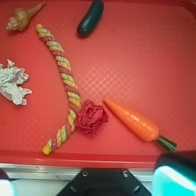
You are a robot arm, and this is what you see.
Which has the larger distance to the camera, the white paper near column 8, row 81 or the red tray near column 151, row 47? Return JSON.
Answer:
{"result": "red tray"}
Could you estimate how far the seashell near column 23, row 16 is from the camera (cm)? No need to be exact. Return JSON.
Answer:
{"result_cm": 28}
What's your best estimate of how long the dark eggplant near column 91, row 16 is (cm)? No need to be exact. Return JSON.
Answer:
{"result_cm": 7}
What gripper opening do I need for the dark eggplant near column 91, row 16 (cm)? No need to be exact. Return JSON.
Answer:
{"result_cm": 2}
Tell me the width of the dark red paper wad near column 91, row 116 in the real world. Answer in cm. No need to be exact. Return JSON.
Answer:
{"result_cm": 4}
